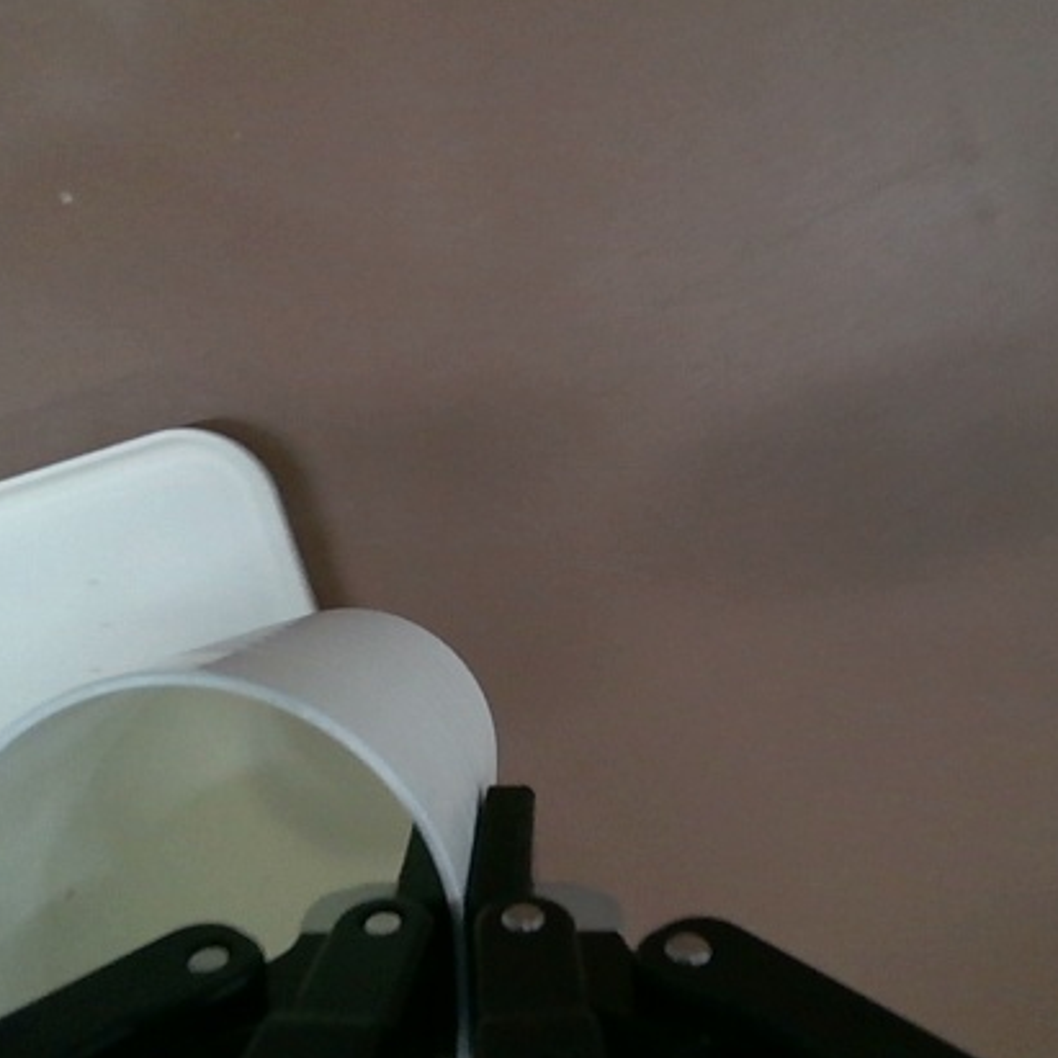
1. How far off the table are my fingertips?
roughly 0.195 m
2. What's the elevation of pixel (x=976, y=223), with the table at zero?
roughly 0.000 m
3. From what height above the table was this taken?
roughly 0.350 m
